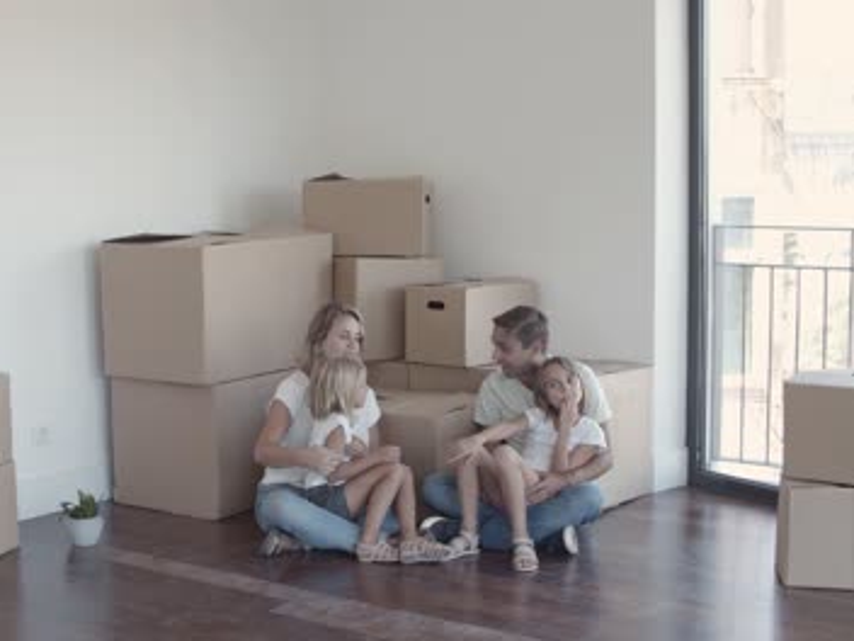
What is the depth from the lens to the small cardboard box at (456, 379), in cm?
541.8
